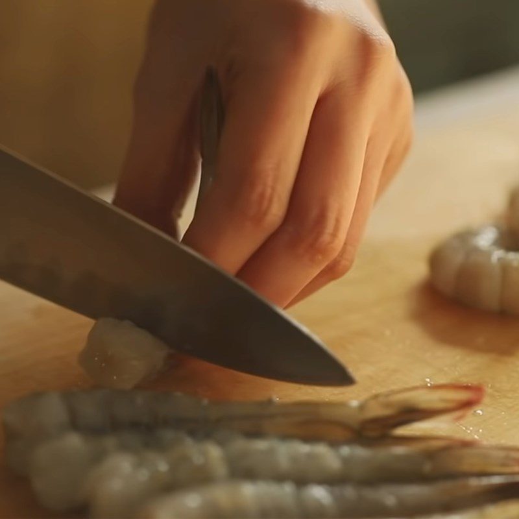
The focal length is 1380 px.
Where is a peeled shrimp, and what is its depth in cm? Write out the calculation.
Pixel: (122, 354)
Edges: (82, 351), (167, 358)
Size in pixels = sqrt((167 - 82)**2 + (358 - 351)**2) = 85 px
Real size ~ 2.4 cm
Distance from the camera = focal length * real size / size in pixels = 1380 * 2.4 / 85 = 39.0 cm
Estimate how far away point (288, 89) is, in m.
0.386
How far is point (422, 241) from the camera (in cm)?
50.9
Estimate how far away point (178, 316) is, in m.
0.387
